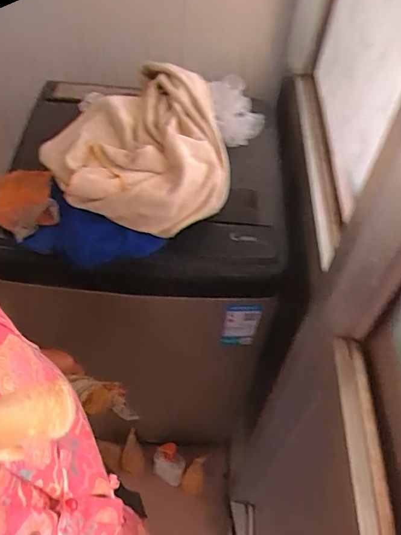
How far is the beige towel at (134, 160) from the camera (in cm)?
78.2
